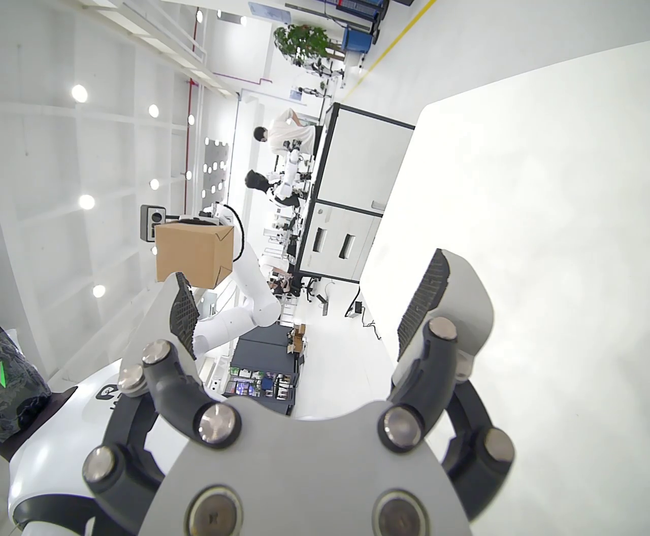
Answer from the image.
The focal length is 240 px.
Seen from the camera, the carton at column 189, row 253 lies at a depth of 0.31 m.
The z-distance from the camera to the spot at column 231, row 41 is 5.68 m.
Ranking the spot at column 519, row 97 and the spot at column 61, row 97 by depth, the farther comes out as the spot at column 61, row 97.
The z-distance from the camera to the spot at column 252, row 86 is 6.13 m.
The distance from the carton at column 189, row 253 to the spot at column 61, row 97 is 4.41 m.
